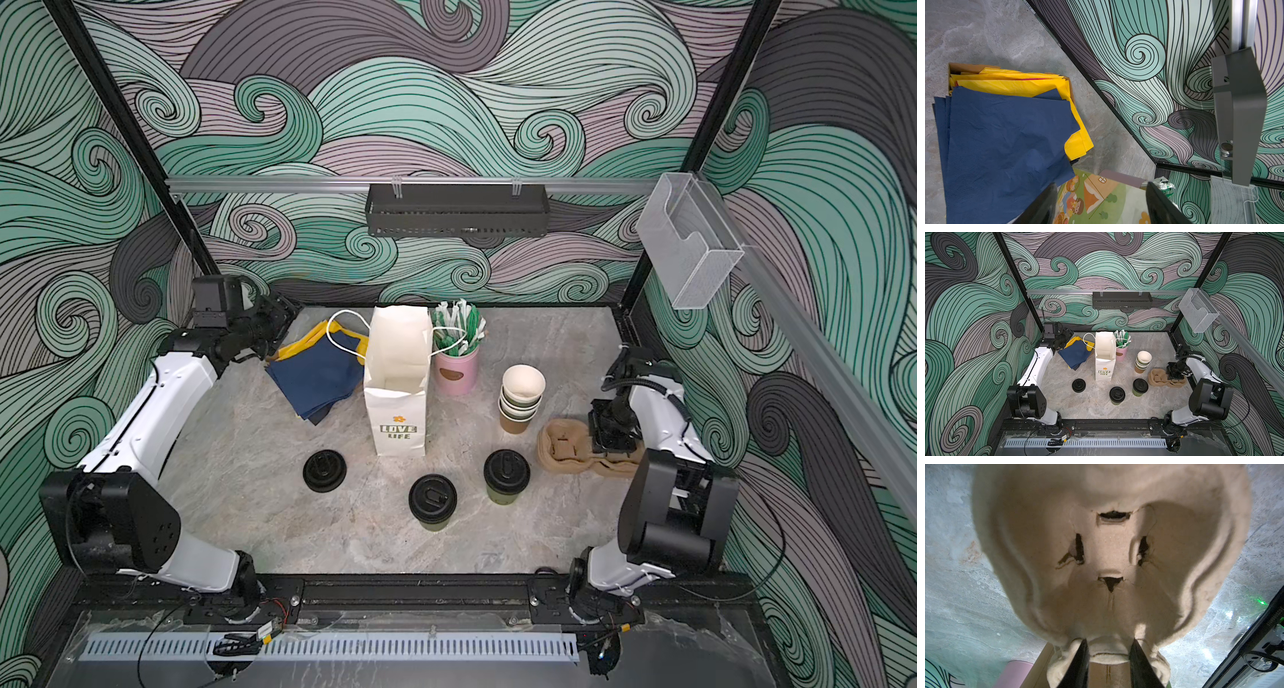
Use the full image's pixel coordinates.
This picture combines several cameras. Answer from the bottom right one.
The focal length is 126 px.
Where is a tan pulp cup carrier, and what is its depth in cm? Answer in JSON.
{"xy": [1107, 551], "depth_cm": 9.6}
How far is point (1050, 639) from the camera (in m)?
0.080
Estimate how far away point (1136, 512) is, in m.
0.079
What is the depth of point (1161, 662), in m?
0.094
